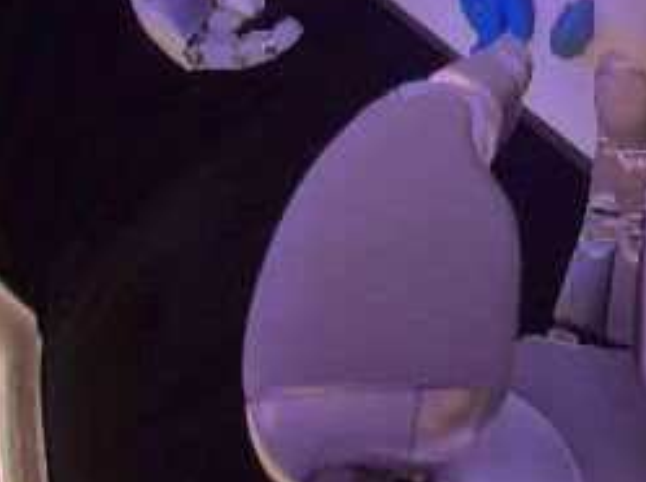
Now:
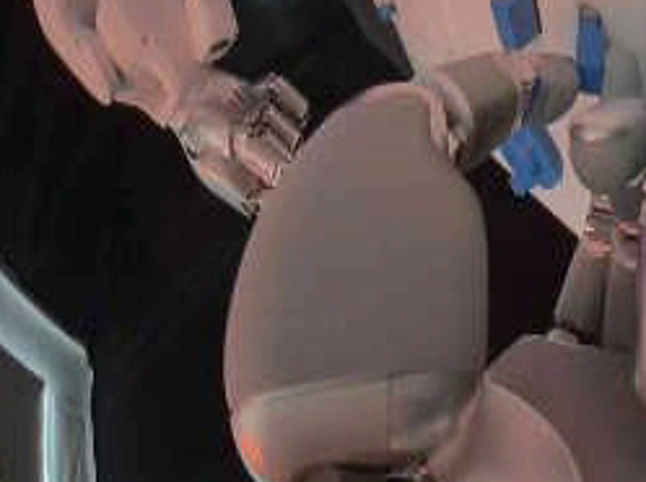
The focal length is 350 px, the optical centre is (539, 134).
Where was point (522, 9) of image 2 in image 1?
out of view
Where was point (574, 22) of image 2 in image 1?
out of view
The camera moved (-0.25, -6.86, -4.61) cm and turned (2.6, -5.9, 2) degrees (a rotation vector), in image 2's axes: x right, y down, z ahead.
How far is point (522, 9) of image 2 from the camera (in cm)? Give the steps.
Match in image 1: out of view, so can't triangulate
Depth ~ 15.4 cm
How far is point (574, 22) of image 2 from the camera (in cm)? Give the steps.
Match in image 1: out of view, so can't triangulate
Depth ~ 15.2 cm
